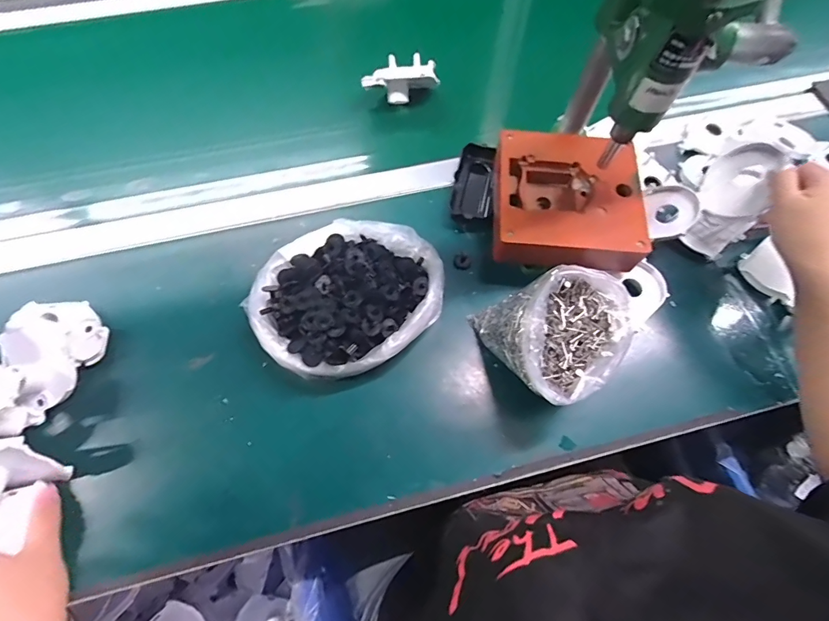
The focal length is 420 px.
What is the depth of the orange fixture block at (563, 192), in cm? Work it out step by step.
Edges: (493, 200), (644, 201)
Real size ≈ 16.5 cm
Size in pixels = √((644 − 493)² + (201 − 200)²) = 151 px
Distance = focal length × real size ÷ size in pixels = 420 × 16.5 ÷ 151 = 45.9 cm
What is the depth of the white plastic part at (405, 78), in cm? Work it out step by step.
Edges: (360, 80), (440, 80)
Real size ≈ 10.7 cm
Size in pixels = 440 − 360 = 80 px
Distance = focal length × real size ÷ size in pixels = 420 × 10.7 ÷ 80 = 56.2 cm
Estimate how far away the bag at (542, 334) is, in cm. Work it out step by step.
Edges: (500, 360), (625, 286)
Real size ≈ 13.6 cm
Size in pixels = √((625 − 500)² + (360 − 286)²) = 145 px
Distance = focal length × real size ÷ size in pixels = 420 × 13.6 ÷ 145 = 39.4 cm
